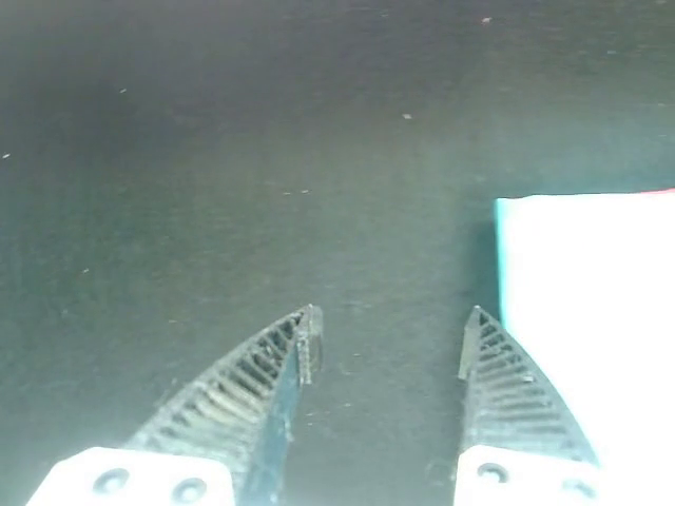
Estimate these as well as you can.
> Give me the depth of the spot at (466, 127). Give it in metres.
0.222
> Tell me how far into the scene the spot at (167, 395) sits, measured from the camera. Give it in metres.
0.220
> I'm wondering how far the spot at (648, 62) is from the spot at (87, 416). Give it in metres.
0.305
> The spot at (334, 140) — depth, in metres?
0.229
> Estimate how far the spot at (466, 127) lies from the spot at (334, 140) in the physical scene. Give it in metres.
0.062
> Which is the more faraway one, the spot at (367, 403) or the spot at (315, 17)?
spot at (315, 17)
